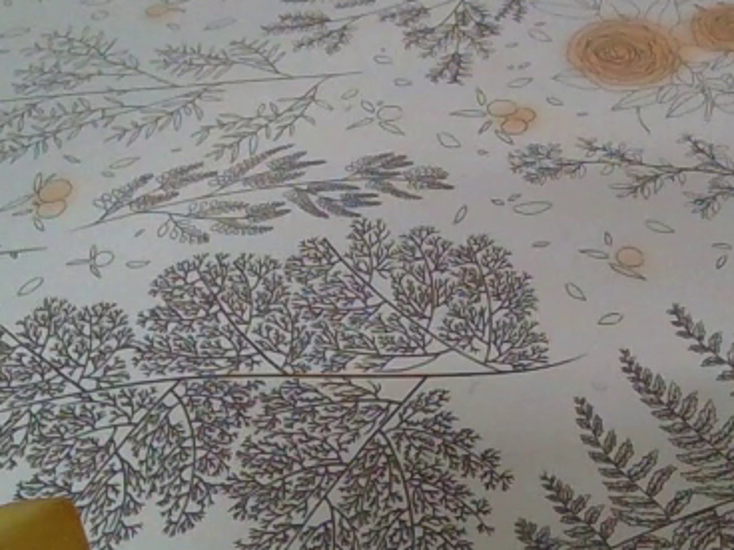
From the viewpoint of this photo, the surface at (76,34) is 30.9cm away.
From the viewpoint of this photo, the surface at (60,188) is 25.5cm away.
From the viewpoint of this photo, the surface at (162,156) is 25.9cm away.
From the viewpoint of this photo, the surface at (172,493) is 18.5cm away.
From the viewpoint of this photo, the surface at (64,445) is 19.7cm away.
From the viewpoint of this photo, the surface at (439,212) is 22.8cm away.
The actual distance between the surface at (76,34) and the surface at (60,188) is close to 8.6cm.
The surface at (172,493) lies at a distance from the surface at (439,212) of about 10.3cm.
